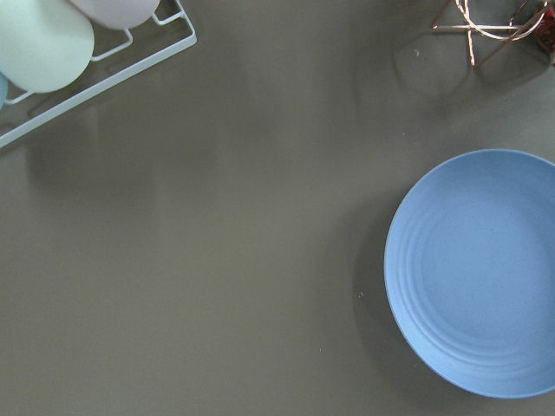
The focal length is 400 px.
| range to the blue-grey plate at pixel (477, 277) | 39.2cm. |
| the surface at (351, 29) distance from lens | 41.6cm. |
| depth to the surface at (219, 245) | 38.5cm. |
| the surface at (432, 352) distance from viewpoint | 37.0cm. |
| the surface at (191, 392) depth estimate | 36.9cm. |
| the surface at (246, 17) distance from lens | 41.1cm. |
| straight-line distance the surface at (10, 321) to the blue-grey plate at pixel (477, 277) | 44.1cm. |
| distance camera to the surface at (10, 321) | 36.8cm. |
